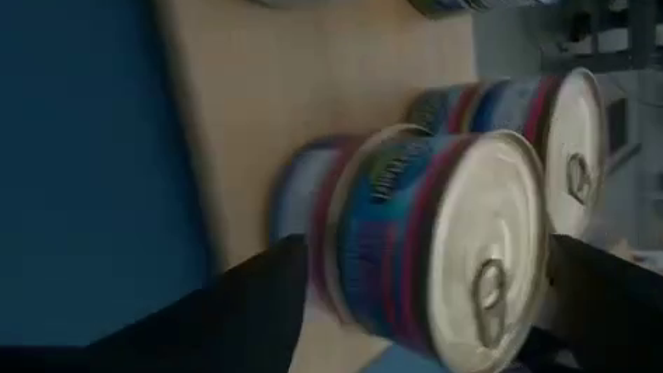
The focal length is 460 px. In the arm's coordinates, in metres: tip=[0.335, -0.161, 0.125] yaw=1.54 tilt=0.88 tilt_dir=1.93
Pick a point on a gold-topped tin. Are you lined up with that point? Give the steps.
Gold-topped tin: at (452, 248)
Going straight down, the gripper lands at: (228, 212)
Offset right in the image ≈ 0.026 m
Offset up in the image ≈ -0.005 m
Image right, in the arm's axes = (cos(yaw), sin(yaw)) = (cos(1.54), sin(1.54)) = (0.031, 1.000)
Image up, in the arm's axes = (-sin(yaw), cos(yaw)) = (-1.000, 0.031)
Move = offset right * image right + offset up * image up = 0.026 * (0.031, 1.000) + (-0.005) * (-1.000, 0.031) = (0.006, 0.026) m
Goal = tip + move = (0.335, -0.161) + (0.006, 0.026) = (0.341, -0.135) m
Length of the move = sqrt(0.006^2 + 0.026^2) = 0.027 m
Lined up (within 0.02 m)? 0.027 >= 0.02, so no
